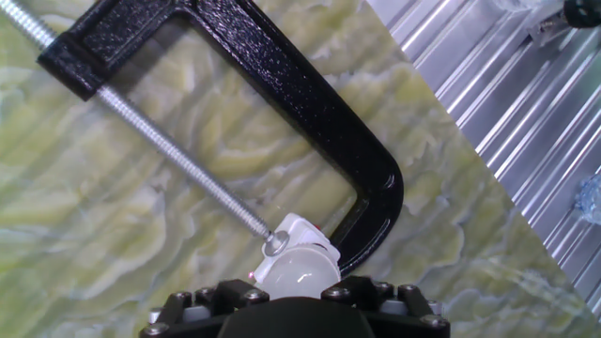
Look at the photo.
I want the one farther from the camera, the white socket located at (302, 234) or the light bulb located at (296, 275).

The white socket.

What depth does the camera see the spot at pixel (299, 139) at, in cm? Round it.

36 cm.

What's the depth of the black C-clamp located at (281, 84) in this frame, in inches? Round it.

13 in.

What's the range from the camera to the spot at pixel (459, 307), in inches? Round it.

18 in.

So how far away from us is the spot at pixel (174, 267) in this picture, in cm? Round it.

33 cm.

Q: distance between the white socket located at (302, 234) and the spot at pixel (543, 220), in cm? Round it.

32 cm.

